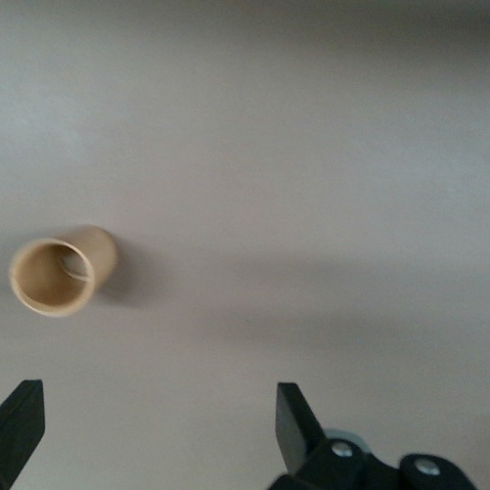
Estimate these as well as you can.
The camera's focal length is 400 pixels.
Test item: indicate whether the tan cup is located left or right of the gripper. left
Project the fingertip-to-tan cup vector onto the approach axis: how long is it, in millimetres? ~323 millimetres
